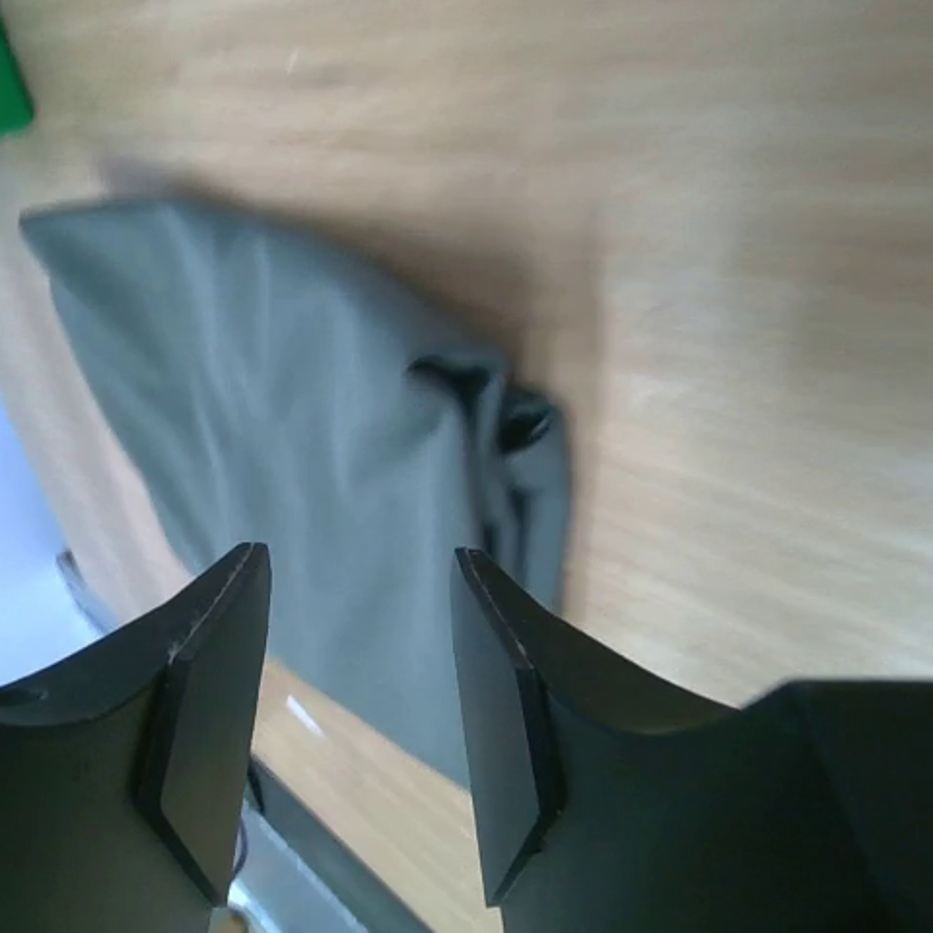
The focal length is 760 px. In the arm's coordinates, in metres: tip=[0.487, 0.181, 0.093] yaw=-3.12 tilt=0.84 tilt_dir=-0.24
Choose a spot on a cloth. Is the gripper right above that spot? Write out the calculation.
Cloth: pixel (296, 409)
Where the gripper would land: (582, 409)
Offset right in the picture ≈ -0.090 m
Offset up in the picture ≈ -0.036 m
Picture right, in the arm's axes = (cos(yaw), sin(yaw)) = (cos(-3.12), sin(-3.12)) = (-1.000, -0.022)
Picture up, in the arm's axes = (-sin(yaw), cos(yaw)) = (0.022, -1.000)
Move = offset right · picture right + offset up · picture up = -0.090 · (-1.000, -0.022) + (-0.036) · (0.022, -1.000) = (0.089, 0.038) m
Target = tip + move = (0.487, 0.181) + (0.089, 0.038) = (0.576, 0.219) m
Length of the move = √(0.089² + 0.038²) = 0.097 m
Lined up (within 0.02 m)? 0.097 ≥ 0.02, so no
